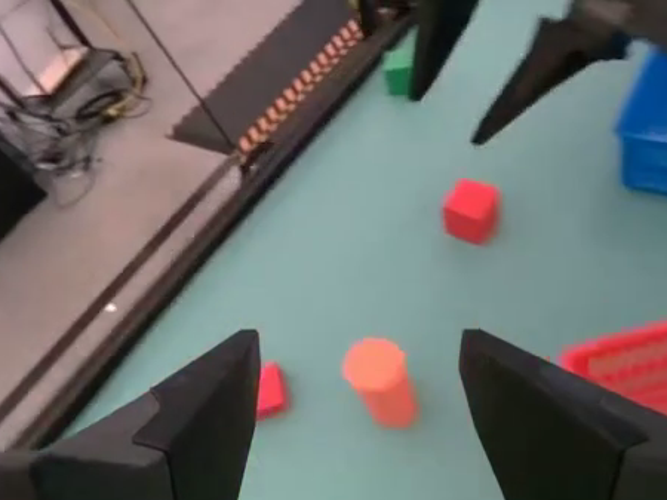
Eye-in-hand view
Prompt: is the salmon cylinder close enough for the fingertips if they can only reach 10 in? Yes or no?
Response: yes

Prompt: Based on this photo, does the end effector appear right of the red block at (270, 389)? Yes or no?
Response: yes

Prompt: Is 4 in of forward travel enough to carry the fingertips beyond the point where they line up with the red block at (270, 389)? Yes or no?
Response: no

